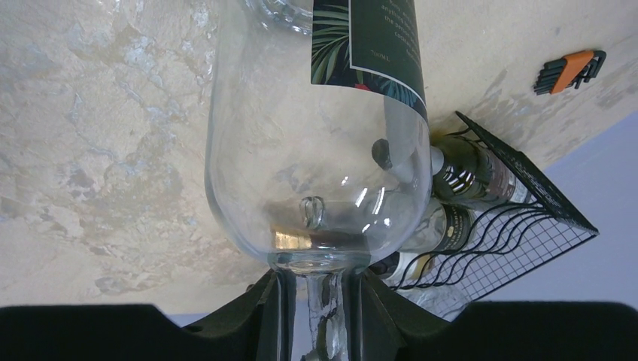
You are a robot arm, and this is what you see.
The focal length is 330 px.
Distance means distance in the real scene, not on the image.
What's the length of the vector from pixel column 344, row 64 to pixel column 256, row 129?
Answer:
3.5 centimetres
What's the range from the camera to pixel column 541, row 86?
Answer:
36.5 centimetres
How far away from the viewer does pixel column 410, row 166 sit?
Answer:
11.6 centimetres
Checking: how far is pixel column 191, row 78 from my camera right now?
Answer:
22.5 centimetres
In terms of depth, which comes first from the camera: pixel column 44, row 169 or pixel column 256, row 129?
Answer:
Pixel column 256, row 129
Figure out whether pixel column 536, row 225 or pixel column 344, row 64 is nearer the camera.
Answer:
Pixel column 344, row 64
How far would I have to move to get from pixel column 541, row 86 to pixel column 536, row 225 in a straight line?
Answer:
30.9 centimetres
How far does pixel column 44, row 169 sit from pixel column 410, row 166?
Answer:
27.1 centimetres
